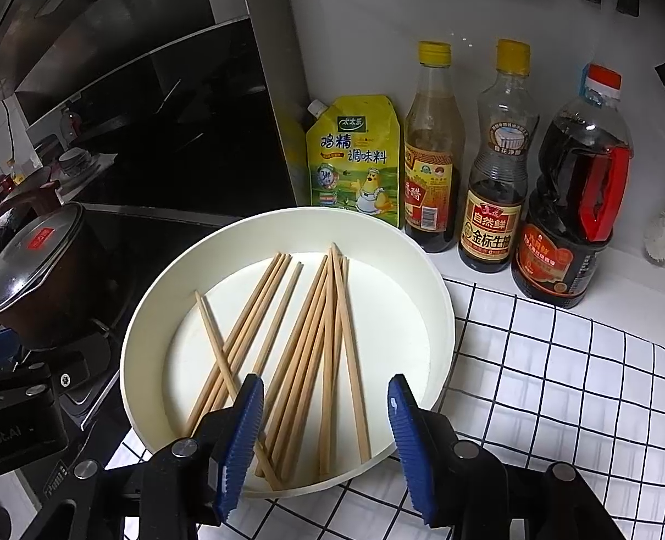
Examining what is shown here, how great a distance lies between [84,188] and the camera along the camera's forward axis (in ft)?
2.78

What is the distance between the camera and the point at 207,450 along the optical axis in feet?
0.25

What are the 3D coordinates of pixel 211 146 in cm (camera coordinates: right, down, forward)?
(-16.4, -17.3, 42.4)

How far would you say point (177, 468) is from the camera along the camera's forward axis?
6.4cm

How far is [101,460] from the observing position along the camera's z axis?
0.831 feet

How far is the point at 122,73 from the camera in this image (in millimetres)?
373

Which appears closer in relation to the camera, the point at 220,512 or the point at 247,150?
the point at 220,512

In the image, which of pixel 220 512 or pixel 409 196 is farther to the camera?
pixel 409 196

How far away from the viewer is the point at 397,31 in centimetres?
29.9

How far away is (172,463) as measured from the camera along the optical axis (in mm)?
65

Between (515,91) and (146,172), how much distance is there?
22.53 inches

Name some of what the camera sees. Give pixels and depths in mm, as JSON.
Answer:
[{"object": "yellow seasoning pouch", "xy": [355, 158], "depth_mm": 417}]

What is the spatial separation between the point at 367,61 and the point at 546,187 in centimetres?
23.7

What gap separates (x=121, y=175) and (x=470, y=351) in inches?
26.66

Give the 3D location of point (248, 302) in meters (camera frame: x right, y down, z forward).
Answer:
(-0.087, 0.034, 0.345)

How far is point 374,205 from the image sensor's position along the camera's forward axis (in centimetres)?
42.8

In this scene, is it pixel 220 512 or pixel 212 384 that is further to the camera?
pixel 212 384

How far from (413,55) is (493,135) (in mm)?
135
